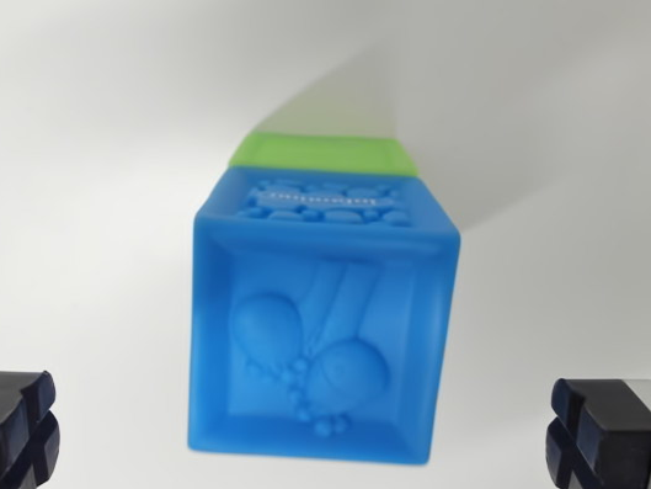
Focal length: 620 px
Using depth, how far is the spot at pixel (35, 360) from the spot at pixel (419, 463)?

Best guess: 17.5 cm.

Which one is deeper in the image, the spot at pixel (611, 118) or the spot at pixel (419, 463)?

Probably the spot at pixel (611, 118).

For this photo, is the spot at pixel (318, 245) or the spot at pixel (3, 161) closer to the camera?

I'd say the spot at pixel (318, 245).

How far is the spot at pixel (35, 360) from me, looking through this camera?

24.9 cm from the camera.

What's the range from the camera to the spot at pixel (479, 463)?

Somewhere near 26.5 cm.

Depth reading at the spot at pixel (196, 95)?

Roughly 21.5 cm.

